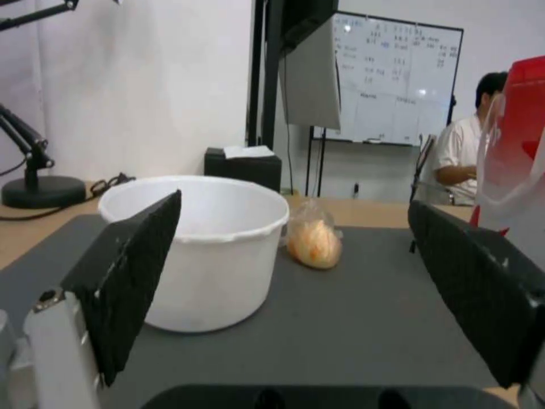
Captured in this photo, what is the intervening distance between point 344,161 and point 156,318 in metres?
3.072

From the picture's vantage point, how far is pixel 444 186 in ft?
6.535

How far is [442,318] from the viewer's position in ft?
1.200

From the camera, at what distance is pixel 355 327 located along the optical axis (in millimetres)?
334

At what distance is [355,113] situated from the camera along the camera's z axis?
2903 millimetres

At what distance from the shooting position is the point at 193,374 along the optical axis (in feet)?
0.830

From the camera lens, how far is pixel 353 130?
2.921 meters

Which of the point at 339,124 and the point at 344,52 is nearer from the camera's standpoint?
the point at 339,124

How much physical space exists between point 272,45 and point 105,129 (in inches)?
21.27

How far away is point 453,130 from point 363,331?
2.137 meters

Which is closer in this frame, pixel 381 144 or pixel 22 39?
pixel 22 39

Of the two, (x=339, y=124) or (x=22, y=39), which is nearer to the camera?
(x=22, y=39)

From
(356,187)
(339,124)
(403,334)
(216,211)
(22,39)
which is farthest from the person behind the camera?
(356,187)

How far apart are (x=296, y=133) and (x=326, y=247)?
2.650 metres

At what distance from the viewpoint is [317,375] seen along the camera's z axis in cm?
26.7

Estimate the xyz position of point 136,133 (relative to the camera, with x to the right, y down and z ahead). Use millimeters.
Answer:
(-387, -147, 769)

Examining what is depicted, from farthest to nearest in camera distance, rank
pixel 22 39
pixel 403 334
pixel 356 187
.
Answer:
1. pixel 356 187
2. pixel 22 39
3. pixel 403 334

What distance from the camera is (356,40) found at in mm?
2721

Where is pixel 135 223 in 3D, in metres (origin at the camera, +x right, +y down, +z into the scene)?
(-0.048, 0.005, 0.095)

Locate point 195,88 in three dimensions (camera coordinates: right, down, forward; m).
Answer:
(-0.222, -0.244, 0.773)

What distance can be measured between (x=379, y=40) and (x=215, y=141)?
8.388 feet

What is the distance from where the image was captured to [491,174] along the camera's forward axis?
1.524 feet

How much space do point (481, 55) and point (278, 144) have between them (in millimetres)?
2338
